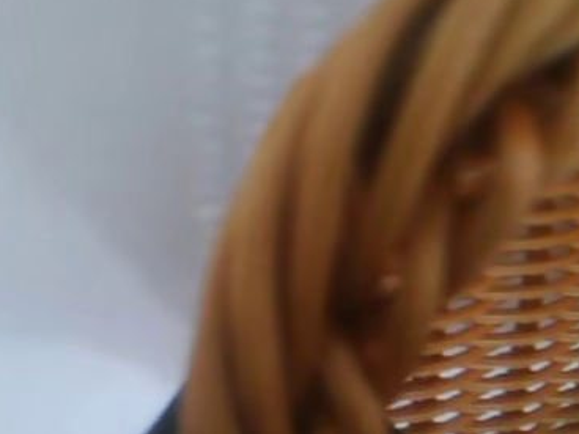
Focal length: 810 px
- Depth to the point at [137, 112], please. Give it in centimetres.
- 18.4 cm or so.
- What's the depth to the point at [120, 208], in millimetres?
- It's about 191 mm away.
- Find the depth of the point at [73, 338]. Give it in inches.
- That's 7.9 in.
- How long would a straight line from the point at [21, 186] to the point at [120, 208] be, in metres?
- 0.023 m
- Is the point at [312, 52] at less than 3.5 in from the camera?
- no
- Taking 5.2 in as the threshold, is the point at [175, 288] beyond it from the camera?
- yes
